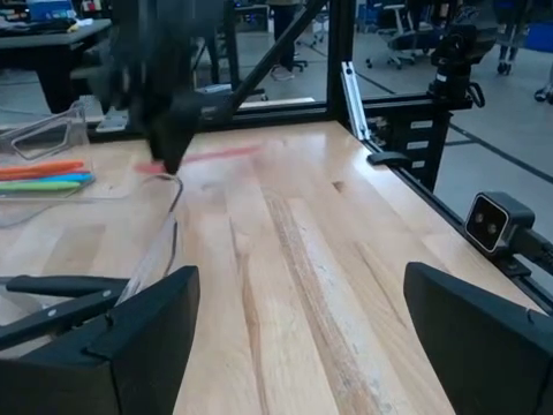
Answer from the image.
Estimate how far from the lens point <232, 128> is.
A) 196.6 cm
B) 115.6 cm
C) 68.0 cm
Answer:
C
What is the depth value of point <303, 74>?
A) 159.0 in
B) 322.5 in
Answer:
A
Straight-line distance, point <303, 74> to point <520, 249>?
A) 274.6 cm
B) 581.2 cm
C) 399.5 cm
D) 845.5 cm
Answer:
C
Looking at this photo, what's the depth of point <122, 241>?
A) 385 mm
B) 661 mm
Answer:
A
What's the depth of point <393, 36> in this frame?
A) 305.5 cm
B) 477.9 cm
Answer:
B
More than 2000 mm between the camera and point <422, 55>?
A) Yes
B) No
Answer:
A
